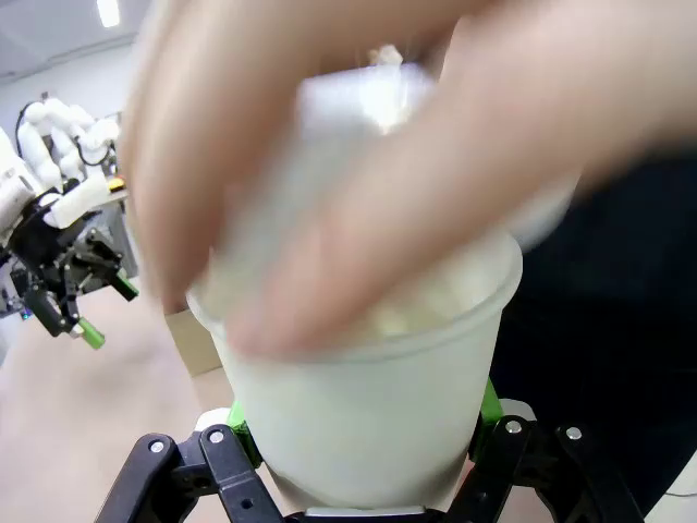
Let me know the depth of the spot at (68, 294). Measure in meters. Maybe 0.351m.
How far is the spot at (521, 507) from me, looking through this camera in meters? 0.254m.
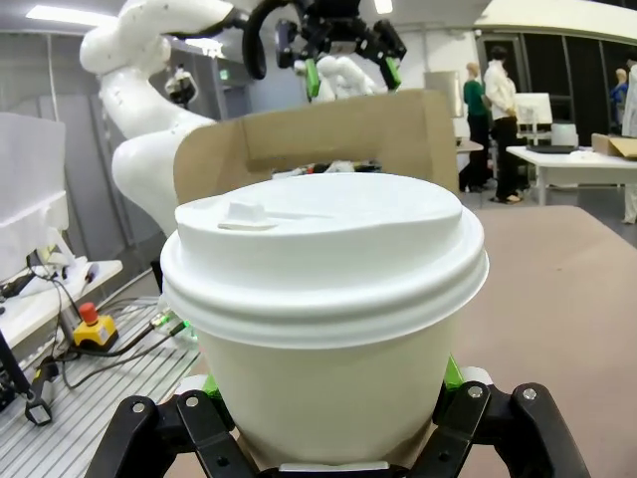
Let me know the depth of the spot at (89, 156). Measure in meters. Maybe 3.003m.
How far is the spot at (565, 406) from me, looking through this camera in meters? 0.213m.
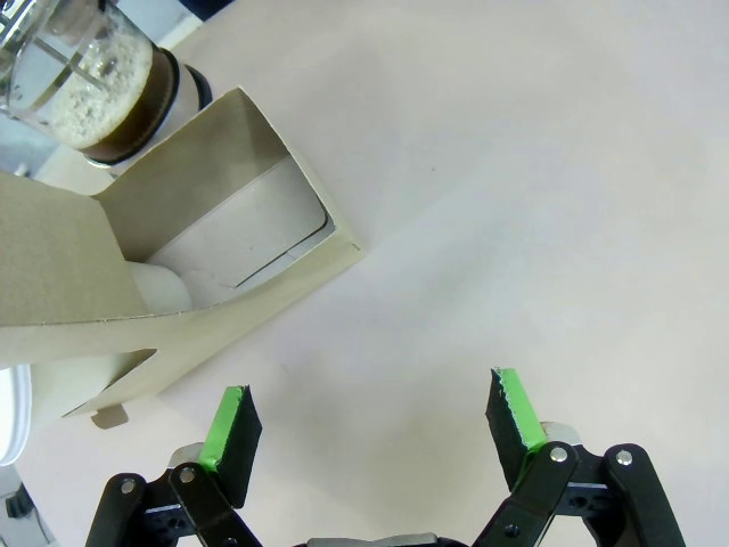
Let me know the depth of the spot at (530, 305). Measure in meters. Maybe 0.229m.
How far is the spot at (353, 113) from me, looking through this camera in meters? 0.254m.
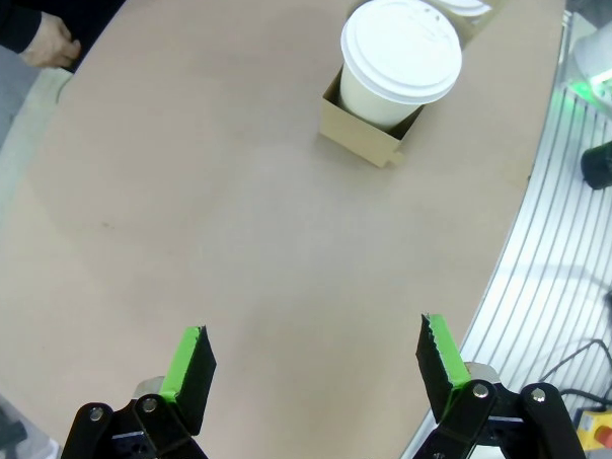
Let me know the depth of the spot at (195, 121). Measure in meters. Maybe 0.409m.
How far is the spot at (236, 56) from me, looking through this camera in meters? 0.416m.
